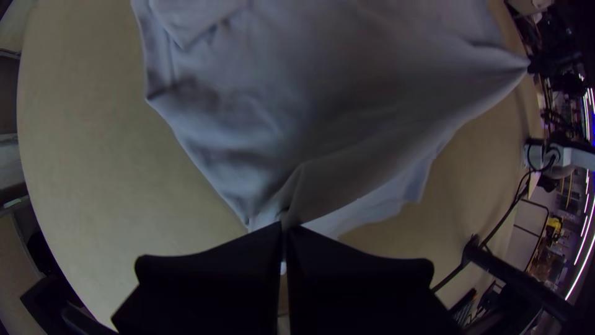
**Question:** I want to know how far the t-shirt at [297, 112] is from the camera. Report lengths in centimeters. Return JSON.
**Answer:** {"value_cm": 16.5}

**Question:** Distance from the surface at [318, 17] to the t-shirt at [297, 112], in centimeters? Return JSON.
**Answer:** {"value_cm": 9.4}

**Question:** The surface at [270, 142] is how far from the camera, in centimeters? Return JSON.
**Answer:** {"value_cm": 16.4}

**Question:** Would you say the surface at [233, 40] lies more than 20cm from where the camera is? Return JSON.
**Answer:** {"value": false}

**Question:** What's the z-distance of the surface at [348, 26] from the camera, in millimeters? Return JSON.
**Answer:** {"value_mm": 159}

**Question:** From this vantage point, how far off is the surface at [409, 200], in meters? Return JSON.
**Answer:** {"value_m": 0.196}

